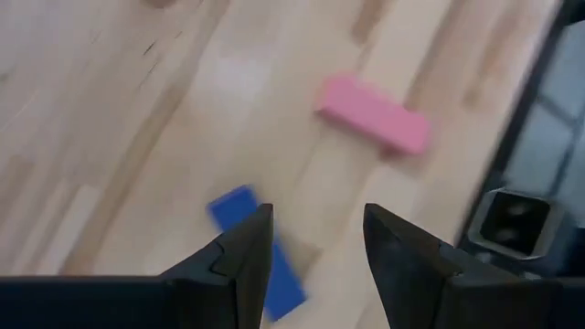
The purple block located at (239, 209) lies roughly 0.06 m from the fingertips.
